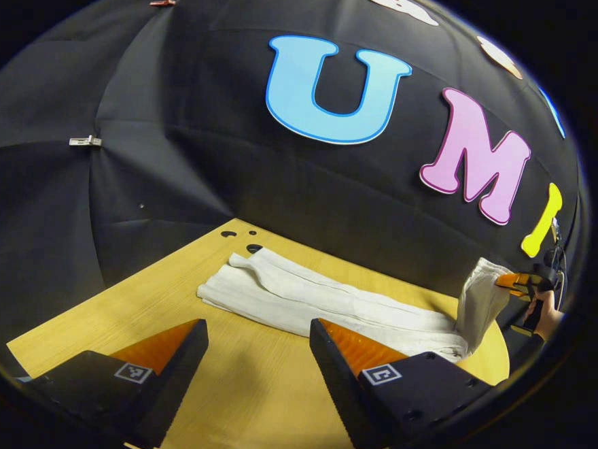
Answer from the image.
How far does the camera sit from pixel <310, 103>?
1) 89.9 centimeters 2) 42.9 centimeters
2)

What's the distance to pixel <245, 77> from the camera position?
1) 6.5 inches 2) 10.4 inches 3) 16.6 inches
3)

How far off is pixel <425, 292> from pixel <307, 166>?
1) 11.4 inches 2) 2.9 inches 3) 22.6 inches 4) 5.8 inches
3)

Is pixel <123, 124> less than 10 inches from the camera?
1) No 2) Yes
1)

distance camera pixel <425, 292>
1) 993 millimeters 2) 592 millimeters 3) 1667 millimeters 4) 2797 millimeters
2)

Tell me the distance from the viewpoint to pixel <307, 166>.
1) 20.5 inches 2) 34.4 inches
1)

